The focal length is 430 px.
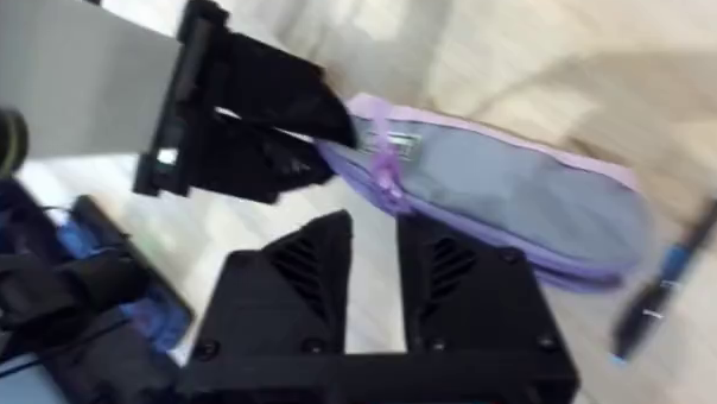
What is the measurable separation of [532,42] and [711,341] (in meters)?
0.236

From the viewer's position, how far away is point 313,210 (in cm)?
39.2

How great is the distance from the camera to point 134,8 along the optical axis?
42.7 cm

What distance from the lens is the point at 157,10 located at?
416mm

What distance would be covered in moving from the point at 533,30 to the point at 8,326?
1.492 ft

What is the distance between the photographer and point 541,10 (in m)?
0.284

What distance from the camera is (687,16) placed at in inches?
9.95

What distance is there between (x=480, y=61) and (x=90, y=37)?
0.242 metres

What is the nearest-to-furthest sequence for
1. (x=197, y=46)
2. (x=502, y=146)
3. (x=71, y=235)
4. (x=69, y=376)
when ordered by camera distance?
1. (x=197, y=46)
2. (x=502, y=146)
3. (x=71, y=235)
4. (x=69, y=376)

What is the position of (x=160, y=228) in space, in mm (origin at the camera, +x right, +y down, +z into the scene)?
(-213, 29, 476)

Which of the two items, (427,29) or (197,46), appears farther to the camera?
(427,29)

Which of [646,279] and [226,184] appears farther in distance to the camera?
[646,279]

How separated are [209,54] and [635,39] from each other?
0.256 meters

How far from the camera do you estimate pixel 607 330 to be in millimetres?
314

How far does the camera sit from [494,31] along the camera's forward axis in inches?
11.77

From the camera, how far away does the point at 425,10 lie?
315mm

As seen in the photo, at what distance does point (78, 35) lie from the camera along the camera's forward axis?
0.487ft

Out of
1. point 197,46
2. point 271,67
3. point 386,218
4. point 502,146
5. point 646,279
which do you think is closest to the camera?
point 197,46

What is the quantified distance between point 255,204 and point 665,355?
13.82 inches

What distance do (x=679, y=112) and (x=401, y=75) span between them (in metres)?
0.186

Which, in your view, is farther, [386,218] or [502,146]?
[386,218]

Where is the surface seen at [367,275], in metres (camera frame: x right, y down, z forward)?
(0.008, 0.064, 0.385)

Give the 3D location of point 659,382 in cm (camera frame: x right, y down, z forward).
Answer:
(21.6, 12.9, 30.8)
